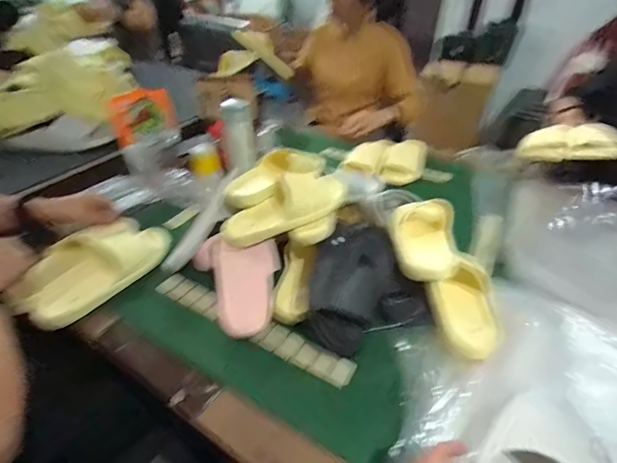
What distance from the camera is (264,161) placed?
0.739 m

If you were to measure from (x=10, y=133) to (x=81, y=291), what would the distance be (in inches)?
23.15

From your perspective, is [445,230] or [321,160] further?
[321,160]

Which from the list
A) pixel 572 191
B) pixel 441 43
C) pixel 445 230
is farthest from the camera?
pixel 441 43

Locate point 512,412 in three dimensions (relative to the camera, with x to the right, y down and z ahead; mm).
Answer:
(241, 214, 402)

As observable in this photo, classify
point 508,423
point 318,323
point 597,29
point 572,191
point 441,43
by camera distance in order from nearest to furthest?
point 508,423 → point 318,323 → point 572,191 → point 597,29 → point 441,43

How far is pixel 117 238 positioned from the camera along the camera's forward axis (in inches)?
28.24

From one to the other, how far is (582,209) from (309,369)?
2.175 feet

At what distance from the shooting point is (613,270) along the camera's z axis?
70.6 cm

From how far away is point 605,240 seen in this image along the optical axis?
705 mm

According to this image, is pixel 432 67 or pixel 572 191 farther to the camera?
pixel 432 67

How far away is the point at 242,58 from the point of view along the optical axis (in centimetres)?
119.5

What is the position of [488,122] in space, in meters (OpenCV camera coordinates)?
(1.112, -0.673, 2.095)

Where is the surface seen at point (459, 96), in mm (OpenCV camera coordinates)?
(864, -772, 1939)

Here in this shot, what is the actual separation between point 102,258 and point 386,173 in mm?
711

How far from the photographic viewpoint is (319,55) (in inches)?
46.00

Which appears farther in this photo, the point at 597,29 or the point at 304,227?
the point at 597,29

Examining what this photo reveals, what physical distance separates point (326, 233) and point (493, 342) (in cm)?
31.9

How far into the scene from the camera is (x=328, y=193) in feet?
2.162

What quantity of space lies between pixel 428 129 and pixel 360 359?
1.829m

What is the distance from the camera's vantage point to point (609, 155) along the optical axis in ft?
2.534

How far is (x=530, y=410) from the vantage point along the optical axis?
16.15 inches

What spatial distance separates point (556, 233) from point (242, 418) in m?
0.726
